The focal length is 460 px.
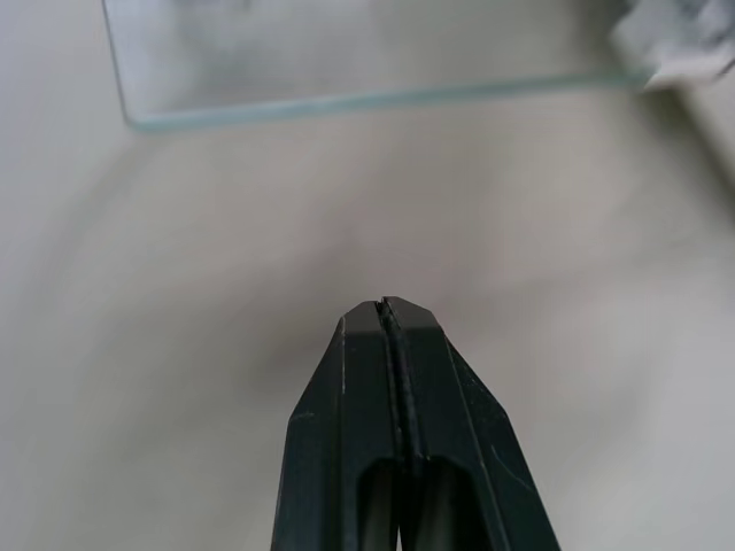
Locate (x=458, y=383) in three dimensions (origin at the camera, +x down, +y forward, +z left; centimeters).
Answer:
(1.6, 6.5, -1.4)

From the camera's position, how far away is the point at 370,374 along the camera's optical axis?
66 mm

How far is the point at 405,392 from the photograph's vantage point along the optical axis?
0.06 m

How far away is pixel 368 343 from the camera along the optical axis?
7.1cm

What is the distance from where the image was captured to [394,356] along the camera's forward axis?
0.230 ft

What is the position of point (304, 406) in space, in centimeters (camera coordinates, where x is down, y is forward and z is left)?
(1.9, 6.4, 0.8)

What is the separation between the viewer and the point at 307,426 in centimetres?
6.1

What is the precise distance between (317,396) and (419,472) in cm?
1.7

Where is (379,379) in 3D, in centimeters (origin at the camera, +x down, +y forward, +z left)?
(1.5, 6.5, -0.3)

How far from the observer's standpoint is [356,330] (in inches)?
2.95

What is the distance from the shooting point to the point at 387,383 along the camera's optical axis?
0.213ft

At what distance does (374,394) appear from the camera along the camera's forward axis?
0.207ft

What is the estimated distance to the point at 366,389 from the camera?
64 millimetres
